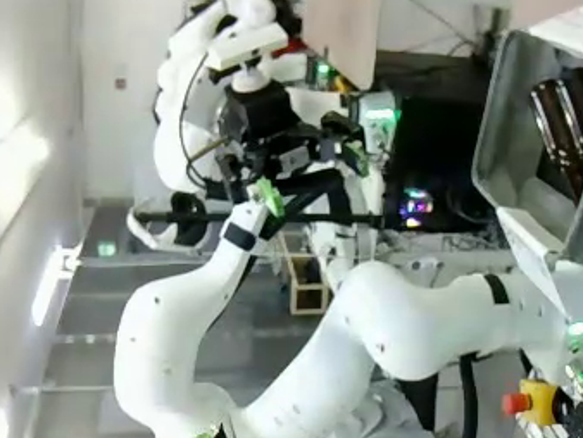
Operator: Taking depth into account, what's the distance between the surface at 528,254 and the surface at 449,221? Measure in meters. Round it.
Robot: About 1.82 meters
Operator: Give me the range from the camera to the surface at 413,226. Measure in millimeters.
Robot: About 2441 millimeters
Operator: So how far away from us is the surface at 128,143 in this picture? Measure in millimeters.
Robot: About 5959 millimeters
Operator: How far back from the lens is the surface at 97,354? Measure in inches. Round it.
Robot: About 161 inches
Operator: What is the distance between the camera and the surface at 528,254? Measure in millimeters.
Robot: About 683 millimeters
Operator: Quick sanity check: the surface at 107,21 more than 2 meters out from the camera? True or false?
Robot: True
